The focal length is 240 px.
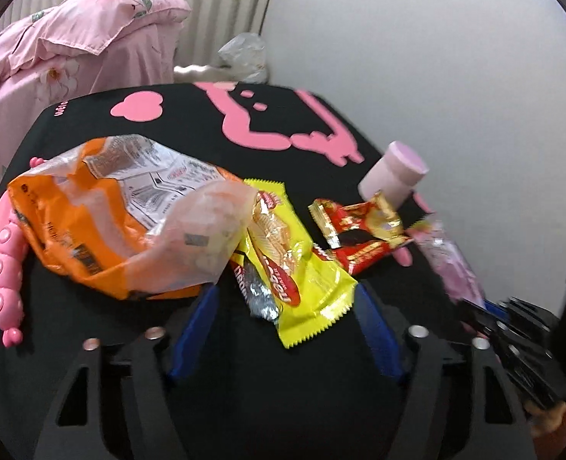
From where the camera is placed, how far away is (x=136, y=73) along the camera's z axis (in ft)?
0.945

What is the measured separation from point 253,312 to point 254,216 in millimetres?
62

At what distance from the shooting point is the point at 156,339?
0.210 ft

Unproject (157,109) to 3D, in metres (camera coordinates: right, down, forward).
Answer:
(-0.155, -0.148, 0.233)

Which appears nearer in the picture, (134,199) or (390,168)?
(134,199)

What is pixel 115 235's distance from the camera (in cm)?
10.7

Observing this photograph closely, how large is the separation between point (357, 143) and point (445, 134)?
422 mm

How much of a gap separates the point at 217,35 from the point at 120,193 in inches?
84.17

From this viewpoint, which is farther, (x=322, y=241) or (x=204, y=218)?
(x=322, y=241)

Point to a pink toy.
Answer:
(3, 266)

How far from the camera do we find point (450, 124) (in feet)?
1.614

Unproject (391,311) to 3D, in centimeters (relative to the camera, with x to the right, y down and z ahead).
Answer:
(4.4, 3.3, 8.5)

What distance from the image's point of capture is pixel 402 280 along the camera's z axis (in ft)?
0.633

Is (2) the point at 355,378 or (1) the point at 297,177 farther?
(1) the point at 297,177

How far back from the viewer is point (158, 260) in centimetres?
9.9

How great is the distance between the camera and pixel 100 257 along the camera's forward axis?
0.097 m

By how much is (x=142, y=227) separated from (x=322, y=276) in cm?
11.8

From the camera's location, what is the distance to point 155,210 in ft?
0.411
